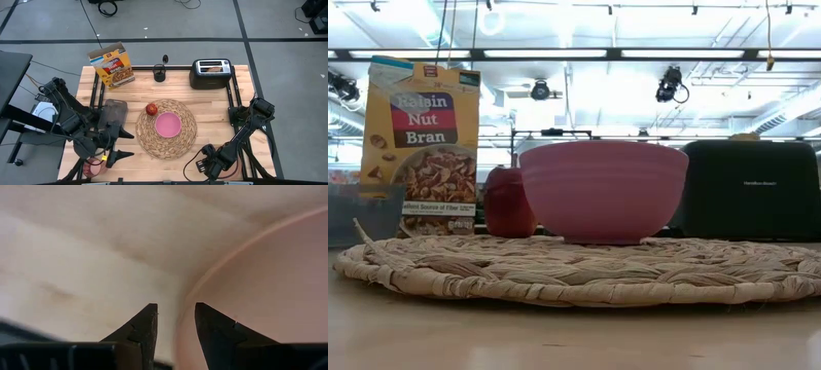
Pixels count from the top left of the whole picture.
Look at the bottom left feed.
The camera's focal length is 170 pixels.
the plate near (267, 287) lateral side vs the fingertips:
right
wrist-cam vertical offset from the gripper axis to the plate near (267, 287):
up: 14mm
